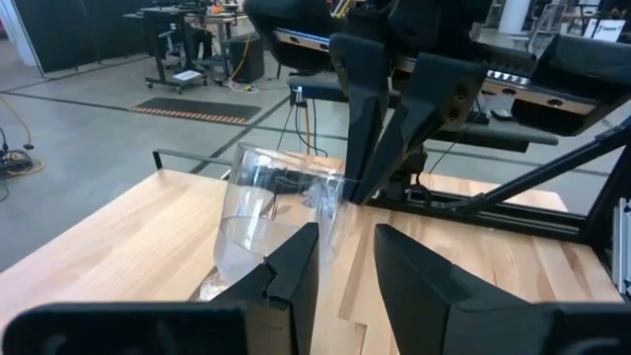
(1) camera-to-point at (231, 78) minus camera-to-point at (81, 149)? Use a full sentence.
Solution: Relative to the point at (81, 149), the point at (231, 78) is further back by 59.8 inches.
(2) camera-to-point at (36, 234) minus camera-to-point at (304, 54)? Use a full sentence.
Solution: Relative to the point at (304, 54), the point at (36, 234) is further back by 61.1 inches.
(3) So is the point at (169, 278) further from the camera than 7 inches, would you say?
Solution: Yep.
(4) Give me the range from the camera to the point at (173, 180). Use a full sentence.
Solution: The depth of the point at (173, 180) is 18.5 inches.
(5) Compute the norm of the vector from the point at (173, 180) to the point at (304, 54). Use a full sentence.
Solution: The straight-line distance between the point at (173, 180) and the point at (304, 54) is 13.6 inches.
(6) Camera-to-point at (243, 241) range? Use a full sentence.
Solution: The point at (243, 241) is at a depth of 5.7 inches.
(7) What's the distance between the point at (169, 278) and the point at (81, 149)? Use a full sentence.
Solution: The point at (169, 278) and the point at (81, 149) sit about 115.3 inches from each other.
